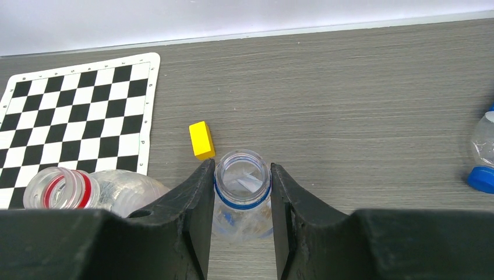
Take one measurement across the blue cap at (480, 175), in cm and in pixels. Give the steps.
True size ≈ 2.9 cm
Endpoints: (480, 165), (480, 190)
Size in the image = 190 - 165 = 25 px
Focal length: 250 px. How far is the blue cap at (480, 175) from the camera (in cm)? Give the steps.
Distance = focal length * true size / size in the image = 250 * 2.9 / 25 = 29.0 cm
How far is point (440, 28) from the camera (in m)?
0.40
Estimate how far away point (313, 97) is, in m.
0.39
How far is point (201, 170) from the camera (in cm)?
12.9
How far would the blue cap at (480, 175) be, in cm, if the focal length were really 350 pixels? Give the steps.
Distance = focal length * true size / size in the image = 350 * 2.9 / 25 = 40.6 cm
